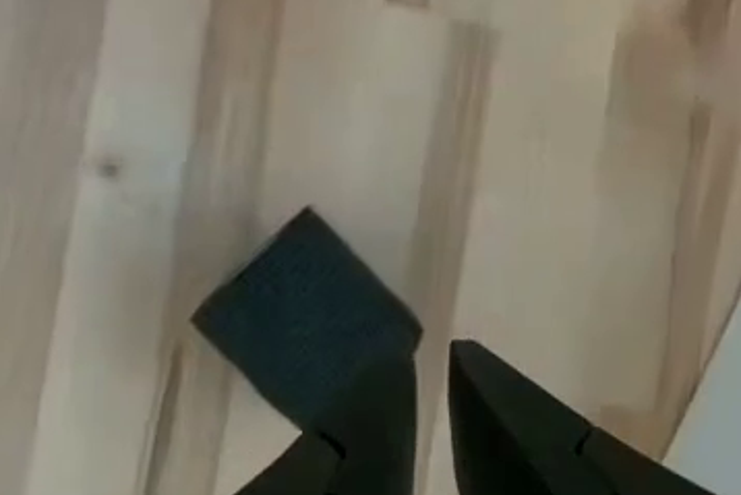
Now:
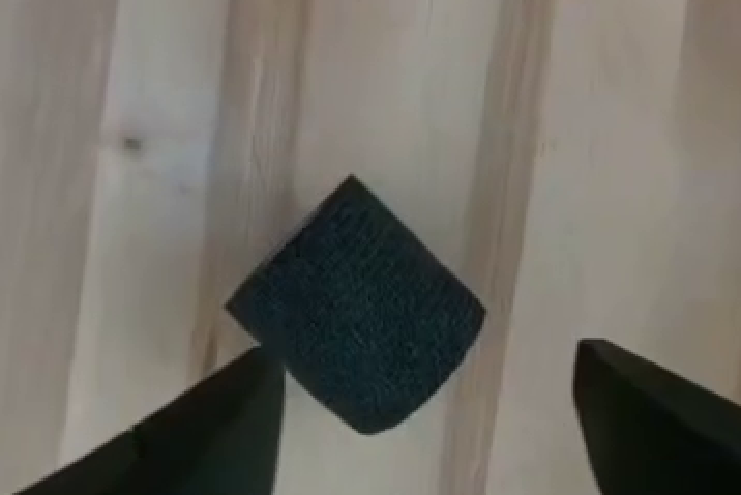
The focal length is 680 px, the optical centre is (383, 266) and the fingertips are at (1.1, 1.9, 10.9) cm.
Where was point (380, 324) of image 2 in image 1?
[327, 340]
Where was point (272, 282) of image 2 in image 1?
[233, 299]
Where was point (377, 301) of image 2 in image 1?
[325, 319]
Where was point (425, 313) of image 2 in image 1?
[367, 331]
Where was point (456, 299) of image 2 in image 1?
[396, 318]
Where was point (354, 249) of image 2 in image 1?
[307, 272]
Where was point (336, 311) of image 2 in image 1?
[289, 328]
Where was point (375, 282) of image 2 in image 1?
[324, 303]
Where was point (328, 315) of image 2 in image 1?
[282, 331]
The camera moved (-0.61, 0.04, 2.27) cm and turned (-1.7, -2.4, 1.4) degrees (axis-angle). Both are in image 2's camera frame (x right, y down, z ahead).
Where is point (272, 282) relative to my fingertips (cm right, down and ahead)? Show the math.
Same point in image 1: (233, 299)
Lens distortion: small
Without the rotation = (233, 299) rotated by (1.7, 2.4, -1.4) degrees = (263, 282)
Shift in x = 263 − 272 = -9 px, too small to triangulate
Depth by eye ≈ 16.8 cm
Right of the camera = (x − centre x) × depth ÷ focal length = (272 − 383) × 16.8 ÷ 680 = -2.7 cm
Down from the camera = (y − centre y) × depth ÷ focal length = (282 − 266) × 16.8 ÷ 680 = 0.4 cm
From the fingertips = (right, down, depth) − fingertips = (-2.7, 0.4, 16.8) − (1.1, 1.9, 10.9) = (-3.8, -1.5, 5.9) cm
Would the fingertips close on that exact spot? no
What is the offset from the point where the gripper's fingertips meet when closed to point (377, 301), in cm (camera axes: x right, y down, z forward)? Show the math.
Same point in image 1: (325, 319)
Lens distortion: small
Without the rotation = (325, 319) rotated by (1.7, 2.4, -1.4) degrees = (355, 300)
Shift in x = 355 − 377 = -22 px
Pixels from centre = 355 − 383 = -28 px
Depth = (focal length × move right − pixels from centre × move ahead) ÷ shift = (680 × (-0.61) − (-28) × 2.27) ÷ (-22) = (-414.8 − (-63.56)) ÷ (-22) = -351.24 ÷ (-22) = 16.0 cm
Right of the camera = (x − centre x) × depth ÷ focal length = (377 − 383) × 16.0 ÷ 680 = -0.1 cm
Down from the camera = (y − centre y) × depth ÷ focal length = (301 − 266) × 16.0 ÷ 680 = 0.8 cm
From the fingertips = (right, down, depth) − fingertips = (-0.1, 0.8, 16.0) − (1.1, 1.9, 10.9) = (-1.2, -1.1, 5.1) cm
Would the fingertips close on that exact spot? no
